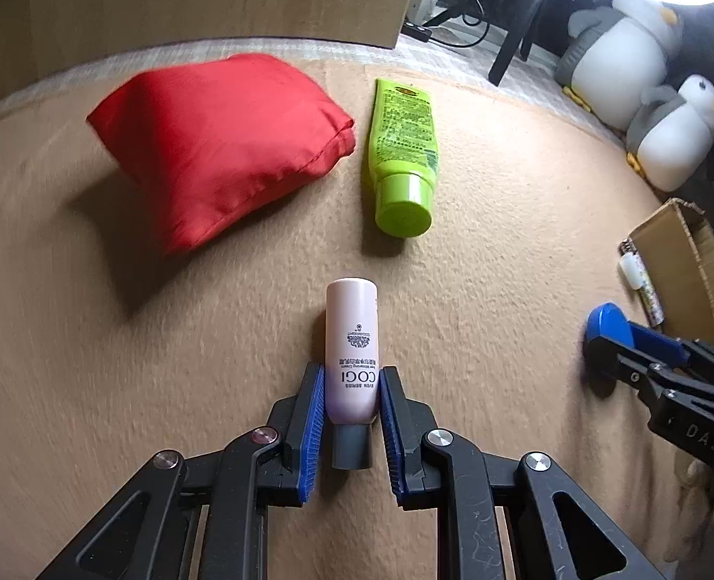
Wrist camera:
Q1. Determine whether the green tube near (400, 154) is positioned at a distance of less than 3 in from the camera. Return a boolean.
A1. False

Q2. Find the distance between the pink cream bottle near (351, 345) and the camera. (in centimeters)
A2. About 11.6 cm

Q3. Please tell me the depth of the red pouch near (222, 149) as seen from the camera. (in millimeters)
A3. About 112 mm

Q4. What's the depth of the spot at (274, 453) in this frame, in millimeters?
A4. About 74 mm

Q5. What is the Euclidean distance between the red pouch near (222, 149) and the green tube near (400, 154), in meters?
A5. About 0.095 m

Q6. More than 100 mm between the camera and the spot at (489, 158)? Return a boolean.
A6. True

